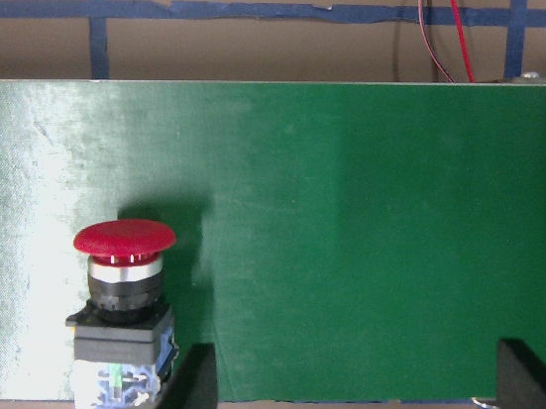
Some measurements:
Would the gripper still be short of the red button after advancing 1 cm in the direction it points? (yes/no)
Yes

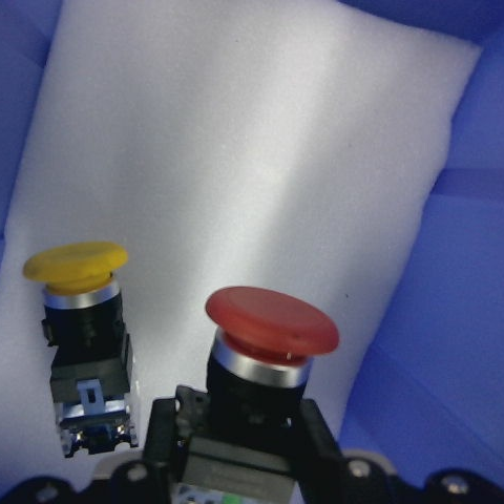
Would the gripper still be short of the yellow button located at (75, 268) after advancing 1 cm in the direction it points? (yes/no)
Yes

